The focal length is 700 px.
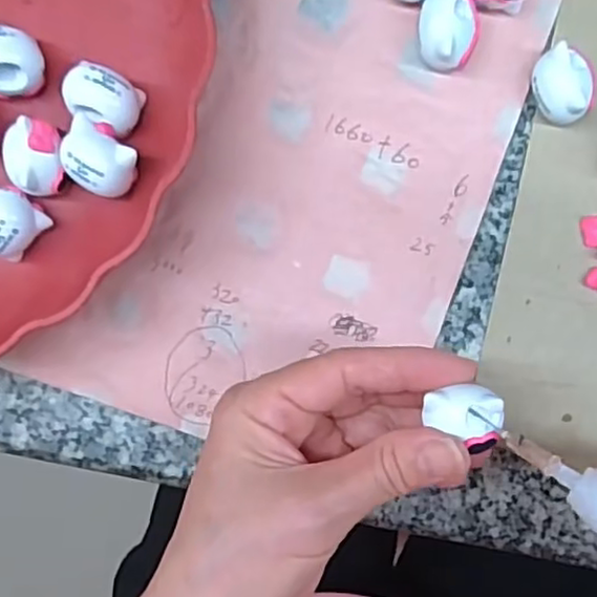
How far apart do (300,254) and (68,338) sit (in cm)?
10.1

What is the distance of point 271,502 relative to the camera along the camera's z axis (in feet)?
0.696

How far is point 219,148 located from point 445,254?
0.099 meters

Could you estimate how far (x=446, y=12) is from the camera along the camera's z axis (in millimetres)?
273

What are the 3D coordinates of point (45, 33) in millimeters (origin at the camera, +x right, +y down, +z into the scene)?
(-94, -97, 304)

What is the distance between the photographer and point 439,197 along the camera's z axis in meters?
0.287

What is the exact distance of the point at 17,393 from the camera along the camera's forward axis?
303mm

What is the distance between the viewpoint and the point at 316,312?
29.0 cm

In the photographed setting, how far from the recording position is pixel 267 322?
292 mm

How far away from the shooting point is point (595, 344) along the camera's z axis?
280 mm

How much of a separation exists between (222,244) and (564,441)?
16.3 centimetres

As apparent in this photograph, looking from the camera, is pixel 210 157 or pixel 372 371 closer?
pixel 372 371

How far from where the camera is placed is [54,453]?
301 mm

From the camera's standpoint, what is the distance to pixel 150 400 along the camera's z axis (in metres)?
0.293

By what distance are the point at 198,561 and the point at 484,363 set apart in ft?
0.464

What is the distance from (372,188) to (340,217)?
0.017 meters

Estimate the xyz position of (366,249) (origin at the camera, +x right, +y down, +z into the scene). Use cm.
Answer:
(2.8, -1.9, 28.8)

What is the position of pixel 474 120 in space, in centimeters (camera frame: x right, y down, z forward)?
(7.1, -6.9, 28.9)

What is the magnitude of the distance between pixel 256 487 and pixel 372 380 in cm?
5.1

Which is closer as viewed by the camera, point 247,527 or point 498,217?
point 247,527
